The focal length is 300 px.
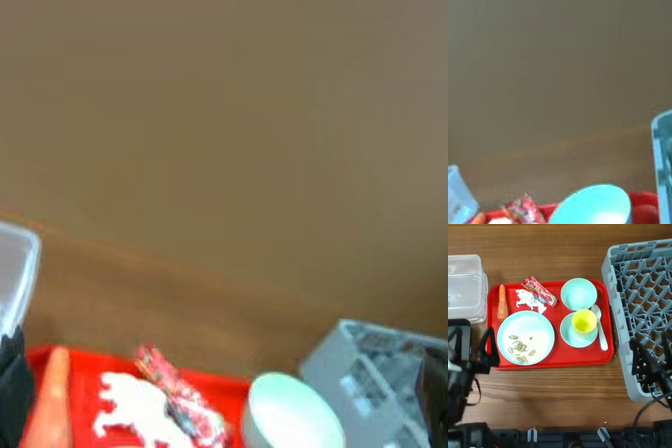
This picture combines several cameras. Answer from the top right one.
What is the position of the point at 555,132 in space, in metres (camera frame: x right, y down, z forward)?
(-0.011, 0.051, 0.762)

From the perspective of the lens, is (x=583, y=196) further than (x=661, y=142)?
Yes

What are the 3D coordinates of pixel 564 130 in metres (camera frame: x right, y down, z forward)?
(0.012, 0.046, 0.750)

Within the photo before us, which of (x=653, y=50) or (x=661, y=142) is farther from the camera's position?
(x=653, y=50)

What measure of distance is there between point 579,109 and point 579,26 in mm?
193

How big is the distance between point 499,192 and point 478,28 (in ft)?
1.241

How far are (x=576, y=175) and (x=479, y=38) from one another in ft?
1.262

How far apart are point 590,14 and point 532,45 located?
0.491 ft

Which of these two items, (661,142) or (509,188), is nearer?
(661,142)

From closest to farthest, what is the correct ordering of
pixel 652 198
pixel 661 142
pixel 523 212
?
1. pixel 661 142
2. pixel 652 198
3. pixel 523 212

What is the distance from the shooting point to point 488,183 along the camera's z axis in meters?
0.746

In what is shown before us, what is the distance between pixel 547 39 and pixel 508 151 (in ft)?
1.168

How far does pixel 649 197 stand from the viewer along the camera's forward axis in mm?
444

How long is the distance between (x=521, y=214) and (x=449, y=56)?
0.448m

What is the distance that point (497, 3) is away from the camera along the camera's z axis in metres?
0.644

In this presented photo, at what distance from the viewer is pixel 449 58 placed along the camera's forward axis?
0.761 meters

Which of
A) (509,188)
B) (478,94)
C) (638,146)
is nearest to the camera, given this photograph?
(638,146)

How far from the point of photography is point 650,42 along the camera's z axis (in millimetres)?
579

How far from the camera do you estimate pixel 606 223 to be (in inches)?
17.57

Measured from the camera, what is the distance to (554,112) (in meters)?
0.734

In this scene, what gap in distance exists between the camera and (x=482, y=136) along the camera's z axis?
2.823ft

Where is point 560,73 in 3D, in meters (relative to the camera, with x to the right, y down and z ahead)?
(0.000, -0.086, 0.678)

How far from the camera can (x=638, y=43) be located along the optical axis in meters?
0.587
